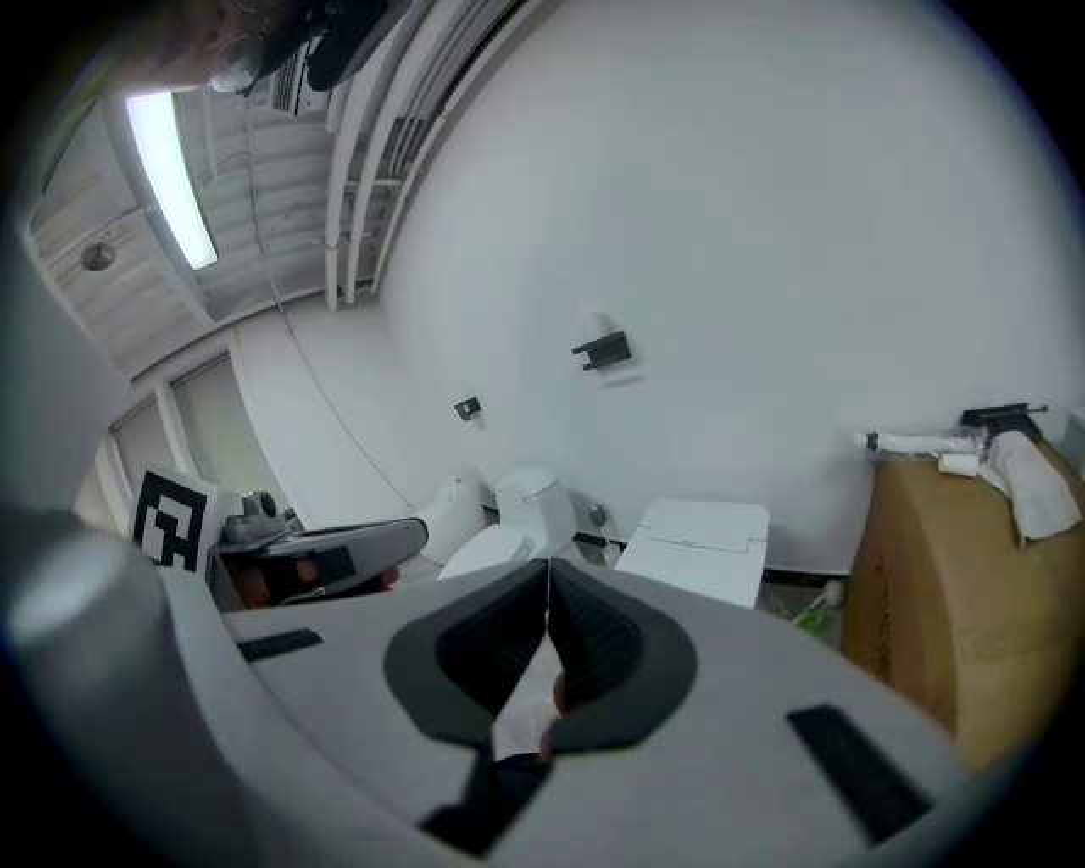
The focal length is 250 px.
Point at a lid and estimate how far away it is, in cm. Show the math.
Location: (529, 480)
Endpoints: (504, 478), (551, 485)
Apparent size = √((551 − 504)² + (485 − 478)²) = 48 px
Actual size ≈ 22.2 cm
Depth = focal length × actual size ÷ apparent size = 250 × 22.2 ÷ 48 = 115.6 cm
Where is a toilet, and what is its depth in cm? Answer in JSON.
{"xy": [536, 526], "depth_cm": 114.9}
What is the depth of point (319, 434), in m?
1.968
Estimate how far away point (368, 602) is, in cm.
6.1
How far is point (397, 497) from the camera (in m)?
2.433
